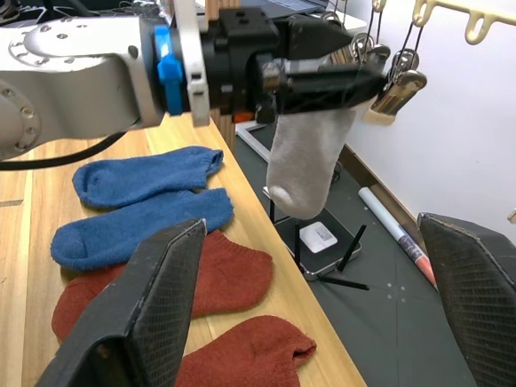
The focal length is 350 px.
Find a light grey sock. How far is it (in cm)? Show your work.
Location: (306, 156)
Endpoints: (273, 142), (334, 165)
Size in pixels = sqrt((334 - 273)^2 + (165 - 142)^2) = 65 px
True size: about 5.4 cm
Depth = focal length * true size / size in pixels = 350 * 5.4 / 65 = 29.1 cm
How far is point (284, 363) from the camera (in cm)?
26.4
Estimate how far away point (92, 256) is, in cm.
31.9
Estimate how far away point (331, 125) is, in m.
0.245
